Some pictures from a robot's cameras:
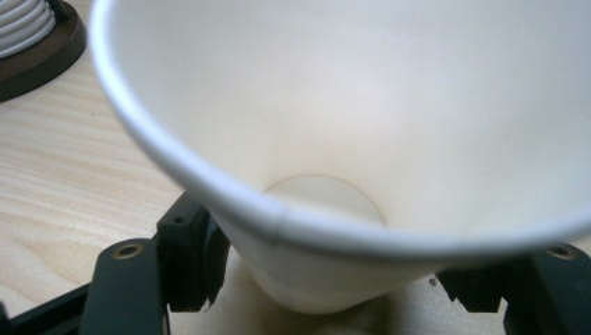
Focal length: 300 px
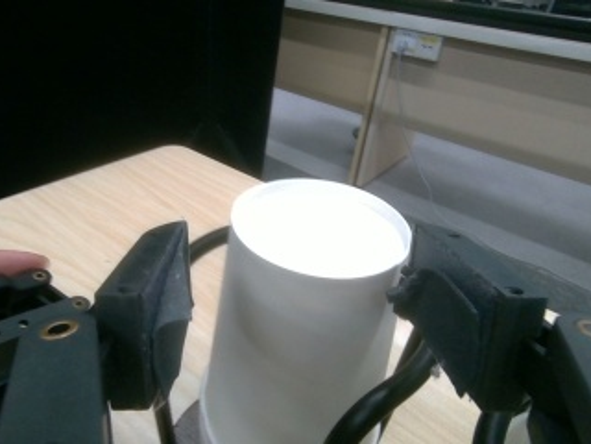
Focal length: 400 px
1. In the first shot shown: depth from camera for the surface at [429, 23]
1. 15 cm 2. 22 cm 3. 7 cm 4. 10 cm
3.
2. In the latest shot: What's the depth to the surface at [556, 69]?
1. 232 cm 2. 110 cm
2.
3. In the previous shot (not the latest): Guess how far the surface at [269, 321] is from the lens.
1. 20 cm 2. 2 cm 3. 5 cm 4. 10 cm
4.
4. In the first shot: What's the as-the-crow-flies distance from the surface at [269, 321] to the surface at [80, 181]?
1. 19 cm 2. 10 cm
2.
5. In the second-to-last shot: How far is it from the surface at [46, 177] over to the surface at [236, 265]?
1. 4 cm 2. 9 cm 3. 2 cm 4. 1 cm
2.
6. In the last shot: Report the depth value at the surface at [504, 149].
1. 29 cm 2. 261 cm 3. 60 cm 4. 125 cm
4.
